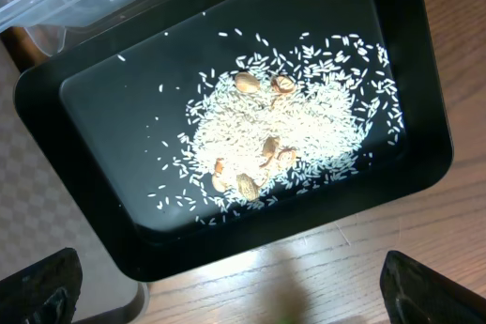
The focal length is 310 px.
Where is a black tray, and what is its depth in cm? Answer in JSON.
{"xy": [86, 117], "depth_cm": 24.9}
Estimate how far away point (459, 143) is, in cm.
25.0
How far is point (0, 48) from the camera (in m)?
0.232
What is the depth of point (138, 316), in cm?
31.2
